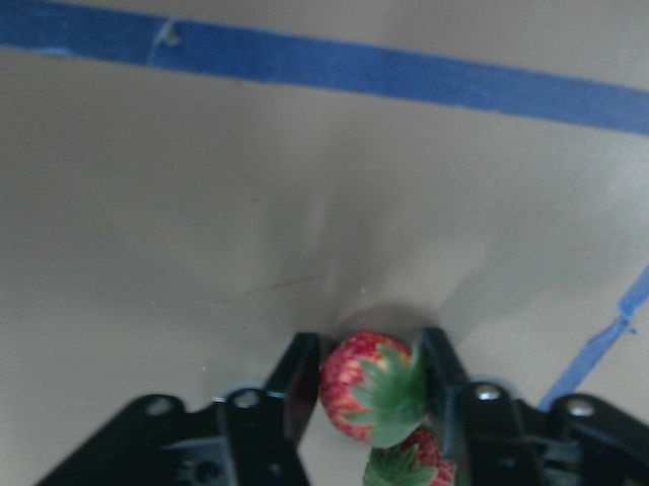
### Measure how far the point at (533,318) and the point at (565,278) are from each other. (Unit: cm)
That's roughly 1.7 centimeters.

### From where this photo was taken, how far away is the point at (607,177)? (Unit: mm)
Around 116 millimeters.

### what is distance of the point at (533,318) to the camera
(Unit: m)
Depth: 0.148 meters.

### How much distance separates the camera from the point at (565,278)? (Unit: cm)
Its depth is about 13.8 centimeters.

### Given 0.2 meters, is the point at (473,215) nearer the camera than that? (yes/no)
Yes.

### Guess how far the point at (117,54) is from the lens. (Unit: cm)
8.9 centimeters or so.

